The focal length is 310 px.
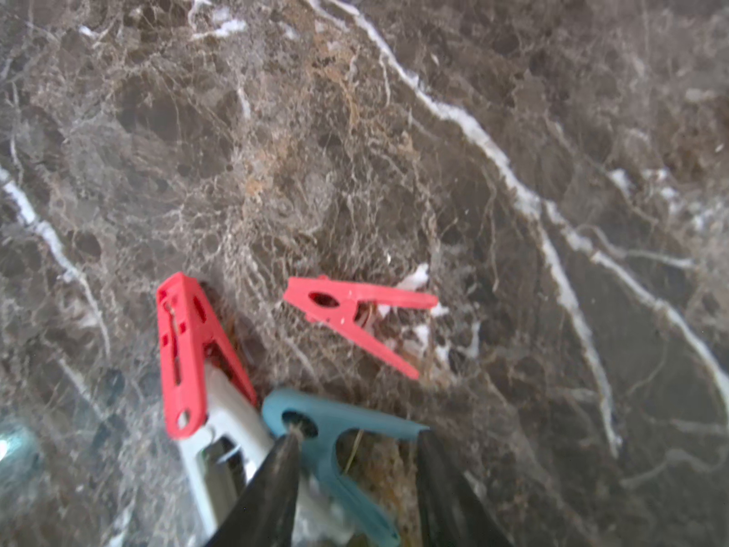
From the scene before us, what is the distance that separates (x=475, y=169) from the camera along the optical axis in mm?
134

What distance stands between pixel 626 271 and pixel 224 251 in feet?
0.534

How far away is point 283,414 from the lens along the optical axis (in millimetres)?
106

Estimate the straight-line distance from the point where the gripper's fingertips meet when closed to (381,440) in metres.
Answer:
0.021

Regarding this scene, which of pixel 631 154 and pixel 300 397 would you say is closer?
pixel 300 397

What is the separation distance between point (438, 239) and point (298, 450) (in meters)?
0.089

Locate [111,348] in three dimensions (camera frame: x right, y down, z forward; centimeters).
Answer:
(-10.2, 2.8, 12.0)

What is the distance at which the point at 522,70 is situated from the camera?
0.143 m

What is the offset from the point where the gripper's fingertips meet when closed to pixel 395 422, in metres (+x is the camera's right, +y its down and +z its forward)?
(0.013, -0.002, 0.012)

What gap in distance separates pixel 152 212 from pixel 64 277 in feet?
0.145

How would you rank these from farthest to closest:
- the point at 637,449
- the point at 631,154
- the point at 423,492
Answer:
the point at 631,154 > the point at 637,449 > the point at 423,492

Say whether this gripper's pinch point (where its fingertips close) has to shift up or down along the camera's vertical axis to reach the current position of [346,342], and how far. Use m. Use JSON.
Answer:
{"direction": "up", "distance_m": 0.025}

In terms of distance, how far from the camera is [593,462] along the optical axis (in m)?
0.112

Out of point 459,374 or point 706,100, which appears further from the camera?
point 706,100

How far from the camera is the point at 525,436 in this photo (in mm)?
113

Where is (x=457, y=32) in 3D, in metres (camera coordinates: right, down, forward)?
(0.044, -0.108, 0.148)

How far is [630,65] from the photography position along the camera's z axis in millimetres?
143

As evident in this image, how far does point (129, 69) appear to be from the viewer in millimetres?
146

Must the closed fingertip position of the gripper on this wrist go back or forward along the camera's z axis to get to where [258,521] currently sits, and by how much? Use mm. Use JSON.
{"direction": "back", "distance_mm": 34}

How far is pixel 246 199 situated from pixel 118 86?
0.288ft

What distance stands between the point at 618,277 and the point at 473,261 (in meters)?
0.057

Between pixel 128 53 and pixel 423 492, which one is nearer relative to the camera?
pixel 423 492

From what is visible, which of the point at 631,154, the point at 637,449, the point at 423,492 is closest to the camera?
the point at 423,492

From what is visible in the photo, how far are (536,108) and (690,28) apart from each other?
0.084 m

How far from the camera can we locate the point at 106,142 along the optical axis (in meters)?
0.138

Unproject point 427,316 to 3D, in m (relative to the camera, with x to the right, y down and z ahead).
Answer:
(0.025, 0.016, 0.122)

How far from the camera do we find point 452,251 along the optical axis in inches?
5.00
